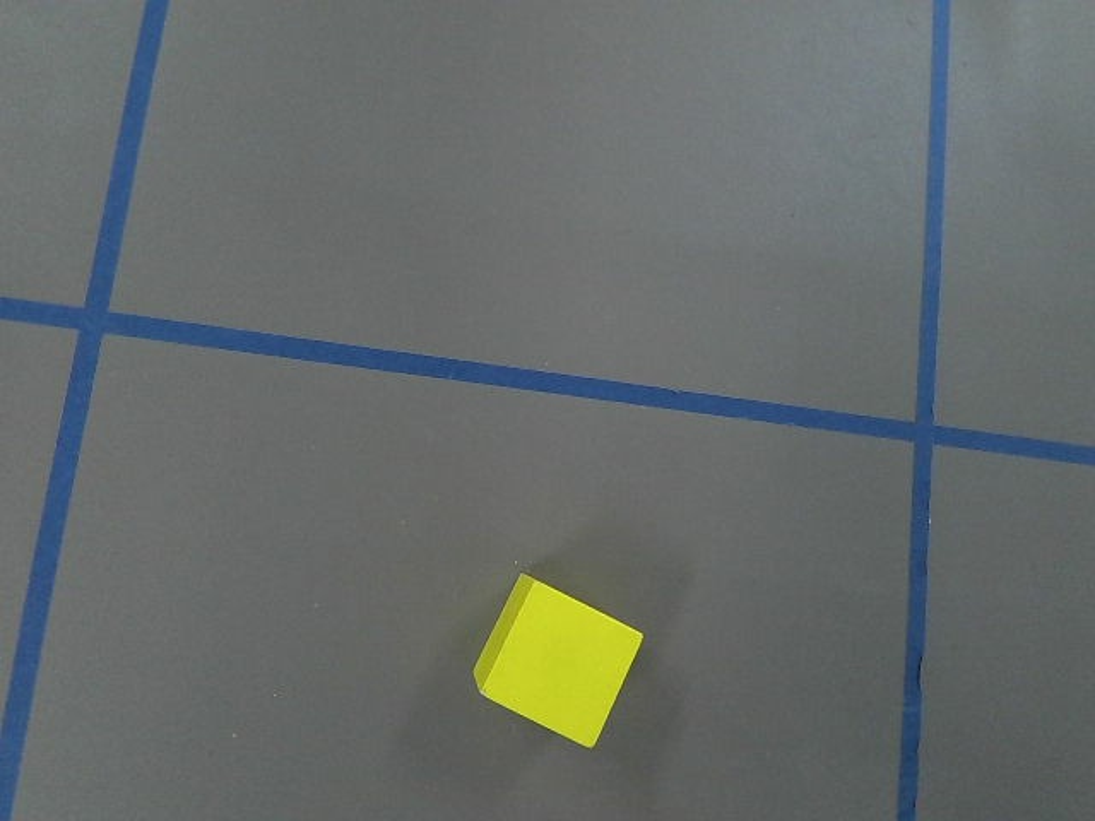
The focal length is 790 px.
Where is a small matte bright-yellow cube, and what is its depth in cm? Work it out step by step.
Pixel: (556, 657)
Edges: (528, 717), (585, 603)
Size in pixels = sqrt((585 - 528)^2 + (717 - 603)^2) = 127 px
True size ≈ 4.9 cm
Distance = focal length * true size / size in pixels = 790 * 4.9 / 127 = 30.5 cm
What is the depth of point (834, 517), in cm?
39.5
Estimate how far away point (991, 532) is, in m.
0.407
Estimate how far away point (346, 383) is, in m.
0.368
